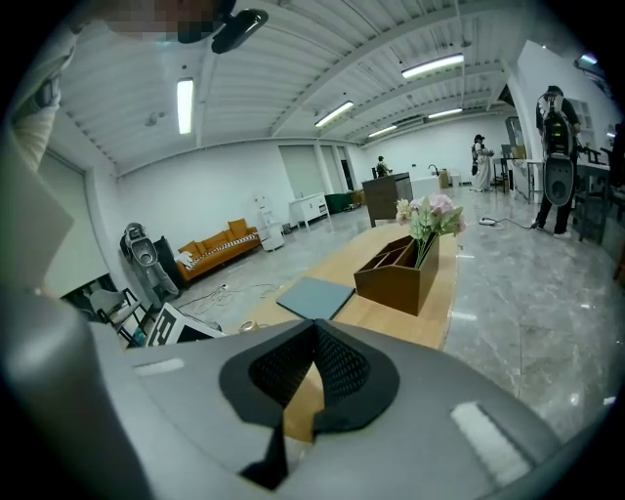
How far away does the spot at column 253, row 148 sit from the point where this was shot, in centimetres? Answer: Approximately 314 cm
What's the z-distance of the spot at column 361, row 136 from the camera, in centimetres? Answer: Approximately 428 cm
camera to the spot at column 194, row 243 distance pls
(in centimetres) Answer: Approximately 258 cm
